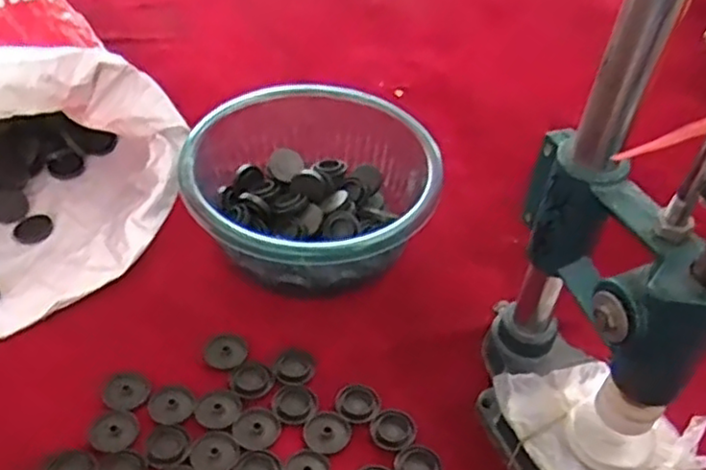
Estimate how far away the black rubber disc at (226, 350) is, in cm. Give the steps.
Edges: (203, 353), (248, 353)
Physical size ≈ 3.6 cm
Size in pixels = 248 − 203 = 45 px
Focal length ≈ 680 px
Distance from the camera = focal length × physical size / size in pixels = 680 × 3.6 / 45 = 54.4 cm
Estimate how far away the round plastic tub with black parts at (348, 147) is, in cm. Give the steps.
Edges: (177, 178), (444, 178)
Physical size ≈ 23.2 cm
Size in pixels = 444 − 177 = 267 px
Distance from the camera = focal length × physical size / size in pixels = 680 × 23.2 / 267 = 59.1 cm
